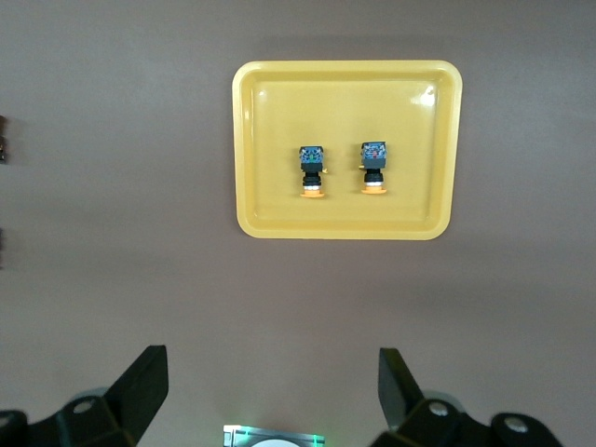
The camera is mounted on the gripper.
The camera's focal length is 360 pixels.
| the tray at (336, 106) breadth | 33.2 centimeters |
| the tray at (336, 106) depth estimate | 55.4 centimeters |
